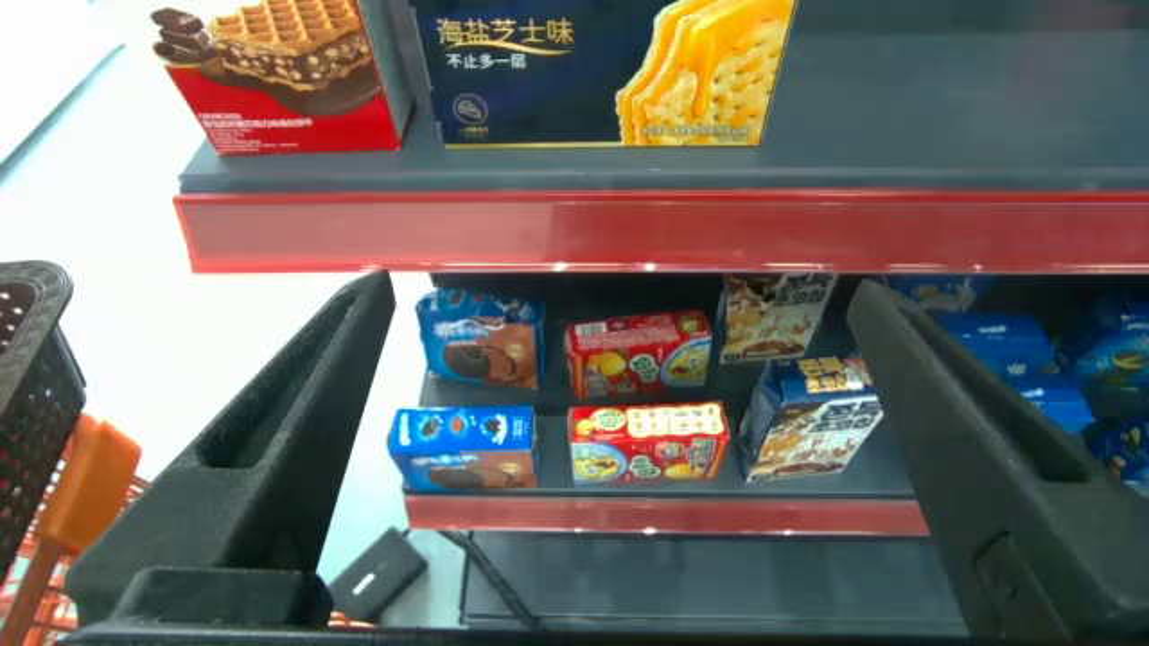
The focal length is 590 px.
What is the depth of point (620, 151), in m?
0.289
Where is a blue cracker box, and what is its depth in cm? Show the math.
Location: (460, 447)
Edge pixels: (388, 450), (532, 447)
Size in the image = √((532 - 388)² + (450 - 447)²) = 144 px
Physical size ≈ 13.9 cm
Distance from the camera = focal length × physical size / size in the image = 590 × 13.9 / 144 = 57.0 cm
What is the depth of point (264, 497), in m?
0.076
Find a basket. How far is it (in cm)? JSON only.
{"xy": [42, 379], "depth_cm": 31.0}
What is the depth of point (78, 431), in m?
0.347
